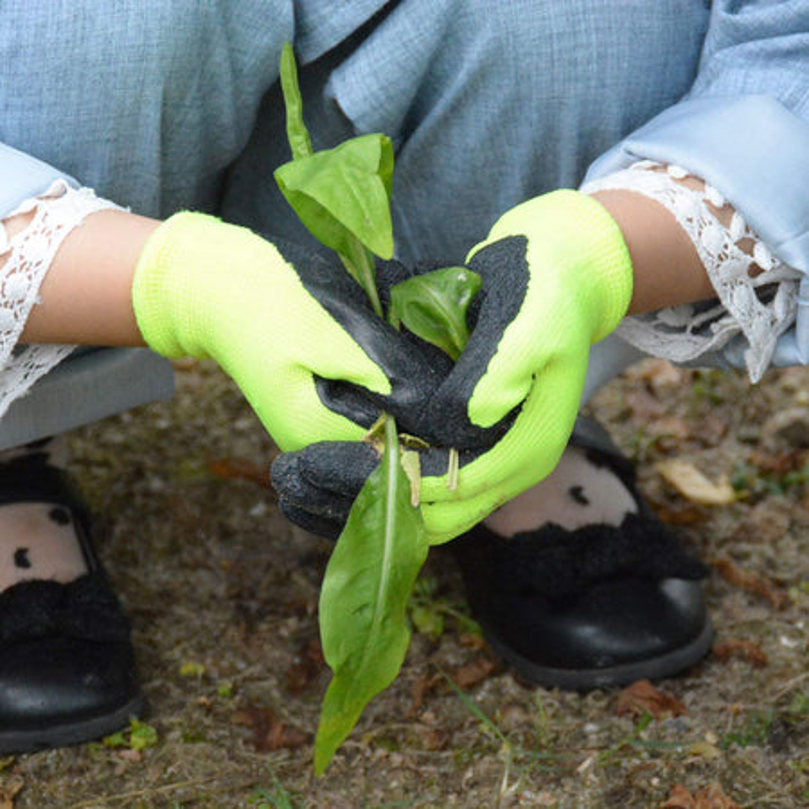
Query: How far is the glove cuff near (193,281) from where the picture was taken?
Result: Its depth is about 74.4 cm.
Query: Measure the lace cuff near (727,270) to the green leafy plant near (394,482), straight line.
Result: approx 20.0 cm
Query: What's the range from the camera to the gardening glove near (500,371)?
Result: 70.3 cm from the camera.
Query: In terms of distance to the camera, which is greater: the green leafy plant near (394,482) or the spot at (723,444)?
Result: The spot at (723,444).
